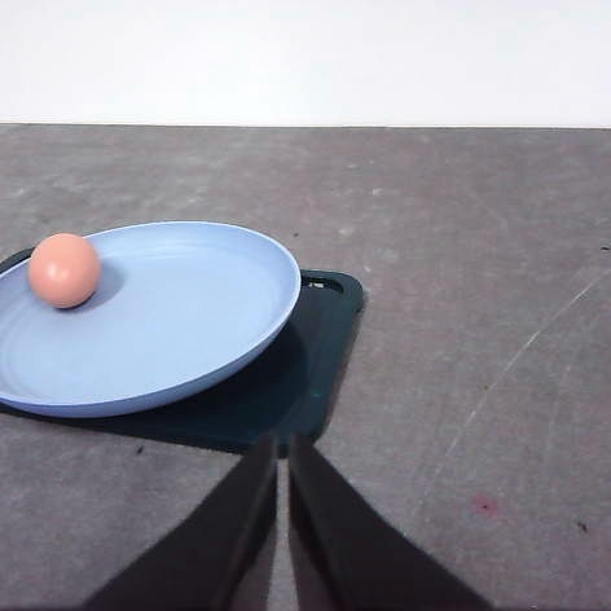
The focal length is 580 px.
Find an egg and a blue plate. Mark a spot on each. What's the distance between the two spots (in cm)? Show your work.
Egg: at (64, 266), depth ≈ 36.0 cm
Blue plate: at (193, 298), depth ≈ 37.9 cm
Offset across the image ≈ 7.9 cm
Depth offset = 37.9 - 36.0 = 1.9 cm
Total distance = √(offset across the image² + depth offset²) = √(7.9² + 1.9²) = 8.1 cm
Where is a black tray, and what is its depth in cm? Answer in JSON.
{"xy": [278, 395], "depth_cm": 30.2}
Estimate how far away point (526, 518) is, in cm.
24.0
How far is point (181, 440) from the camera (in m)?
0.285
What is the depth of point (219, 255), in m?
0.408
